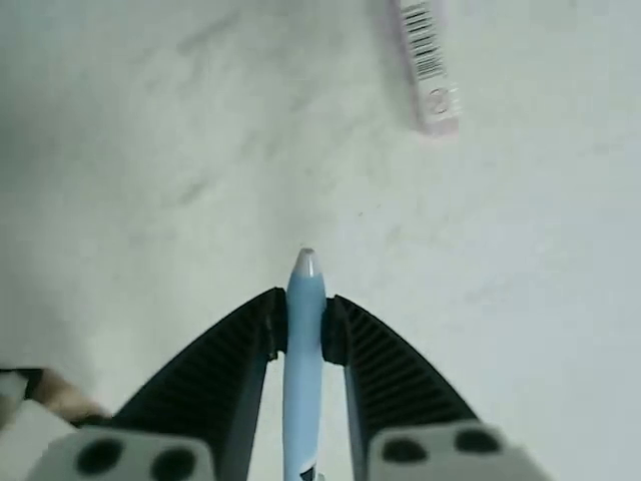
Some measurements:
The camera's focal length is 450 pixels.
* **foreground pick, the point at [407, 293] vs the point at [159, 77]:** the point at [159, 77]
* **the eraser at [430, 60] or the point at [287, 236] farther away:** the point at [287, 236]
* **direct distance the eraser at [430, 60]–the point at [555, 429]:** 232mm
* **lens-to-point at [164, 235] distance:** 223mm
